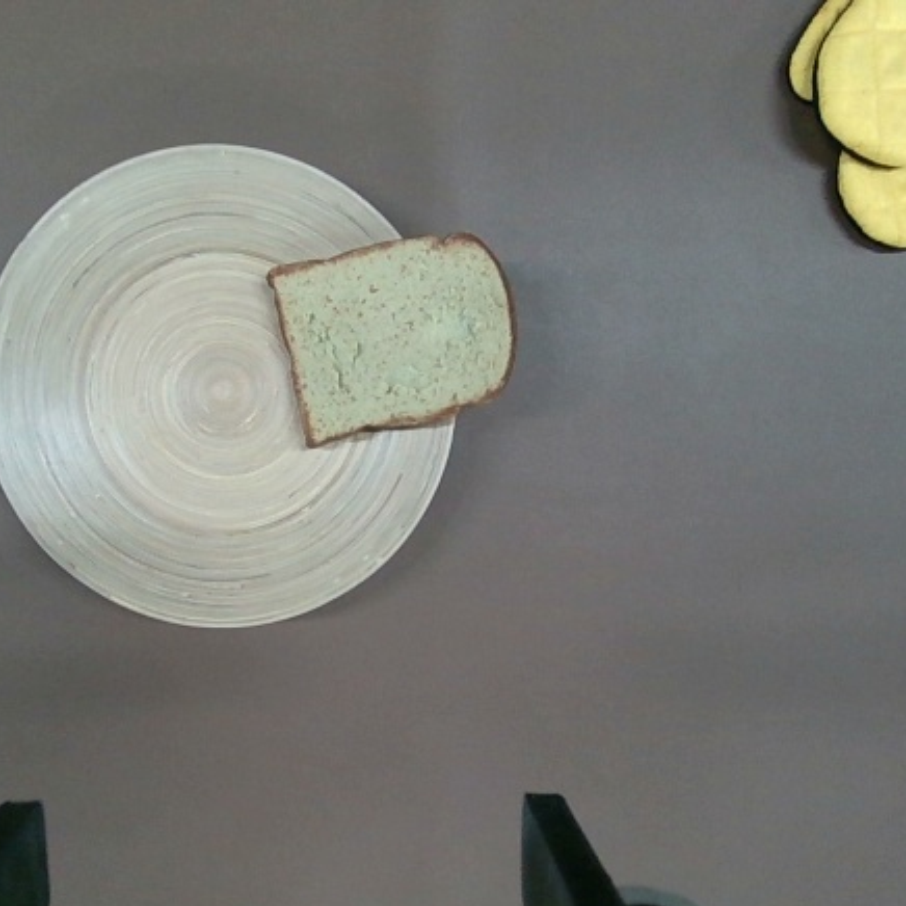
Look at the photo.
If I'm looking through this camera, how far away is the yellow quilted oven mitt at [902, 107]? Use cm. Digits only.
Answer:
48.9
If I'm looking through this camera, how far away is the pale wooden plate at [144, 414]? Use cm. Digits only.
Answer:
53.5
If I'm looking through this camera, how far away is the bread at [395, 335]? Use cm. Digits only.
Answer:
48.5
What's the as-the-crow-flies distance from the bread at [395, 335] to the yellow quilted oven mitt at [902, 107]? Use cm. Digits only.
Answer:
34.2
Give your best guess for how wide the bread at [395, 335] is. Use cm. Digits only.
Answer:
13.8
